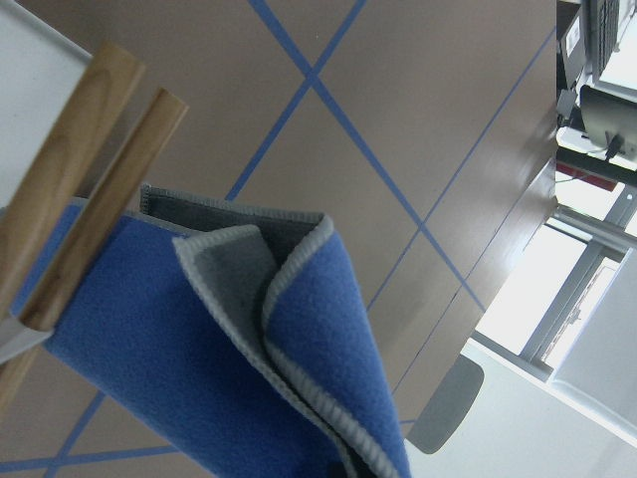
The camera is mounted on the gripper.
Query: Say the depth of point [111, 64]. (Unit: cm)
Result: Estimated at 14.6 cm.
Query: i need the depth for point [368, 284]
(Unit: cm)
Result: It's 69.2 cm away.
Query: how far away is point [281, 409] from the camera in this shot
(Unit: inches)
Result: Somewhere near 6.0 in.
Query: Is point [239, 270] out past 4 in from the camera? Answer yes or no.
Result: Yes
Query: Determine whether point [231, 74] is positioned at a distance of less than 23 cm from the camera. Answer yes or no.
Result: No
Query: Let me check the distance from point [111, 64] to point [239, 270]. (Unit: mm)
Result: My estimate is 76 mm.
